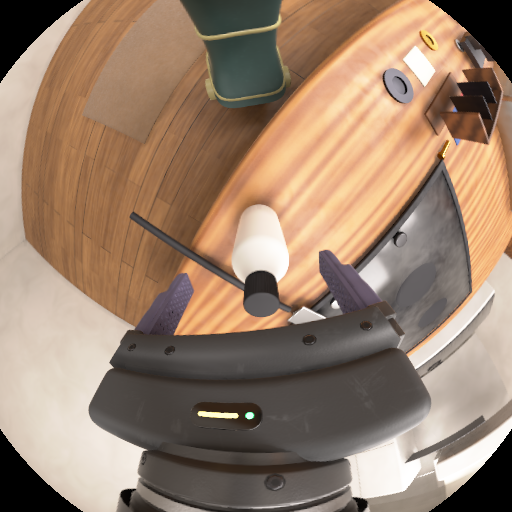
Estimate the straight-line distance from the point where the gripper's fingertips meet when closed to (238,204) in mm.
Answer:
191

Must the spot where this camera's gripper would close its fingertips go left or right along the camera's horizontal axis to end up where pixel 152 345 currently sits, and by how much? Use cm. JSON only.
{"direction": "left", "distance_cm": 3.9}

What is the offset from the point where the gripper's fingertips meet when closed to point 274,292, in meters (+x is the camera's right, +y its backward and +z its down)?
(0.018, -0.003, 0.017)

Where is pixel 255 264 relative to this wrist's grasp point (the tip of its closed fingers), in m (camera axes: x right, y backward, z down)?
(0.002, -0.030, -0.006)

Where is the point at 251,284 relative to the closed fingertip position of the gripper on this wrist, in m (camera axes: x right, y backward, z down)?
(-0.001, -0.009, 0.011)

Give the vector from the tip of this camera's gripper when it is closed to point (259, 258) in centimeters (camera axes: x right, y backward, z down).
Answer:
(0.6, -3.2, -1.1)

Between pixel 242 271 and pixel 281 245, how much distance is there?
0.051 m

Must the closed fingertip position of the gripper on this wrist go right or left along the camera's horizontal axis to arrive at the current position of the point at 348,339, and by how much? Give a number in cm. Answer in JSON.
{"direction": "right", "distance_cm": 3.2}

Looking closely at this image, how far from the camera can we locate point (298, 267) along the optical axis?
0.378 meters

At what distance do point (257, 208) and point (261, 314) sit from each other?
17.7 centimetres

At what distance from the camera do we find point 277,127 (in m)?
0.243

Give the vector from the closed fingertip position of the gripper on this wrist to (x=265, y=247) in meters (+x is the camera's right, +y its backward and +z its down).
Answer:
(0.012, -0.038, -0.023)

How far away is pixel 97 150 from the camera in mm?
902

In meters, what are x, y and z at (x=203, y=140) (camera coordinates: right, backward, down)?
(-0.323, -0.964, -0.711)

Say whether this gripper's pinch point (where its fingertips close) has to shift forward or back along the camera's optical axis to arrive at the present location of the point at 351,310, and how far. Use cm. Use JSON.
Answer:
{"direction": "back", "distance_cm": 6.4}

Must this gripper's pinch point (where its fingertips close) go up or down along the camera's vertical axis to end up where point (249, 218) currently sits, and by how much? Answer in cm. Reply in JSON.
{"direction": "up", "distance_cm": 6.6}

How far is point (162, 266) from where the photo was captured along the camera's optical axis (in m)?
1.450

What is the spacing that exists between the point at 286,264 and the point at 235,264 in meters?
0.056

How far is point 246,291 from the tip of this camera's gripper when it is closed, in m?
0.020

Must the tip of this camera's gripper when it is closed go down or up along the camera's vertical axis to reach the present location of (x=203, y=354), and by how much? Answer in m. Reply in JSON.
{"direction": "down", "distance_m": 0.020}
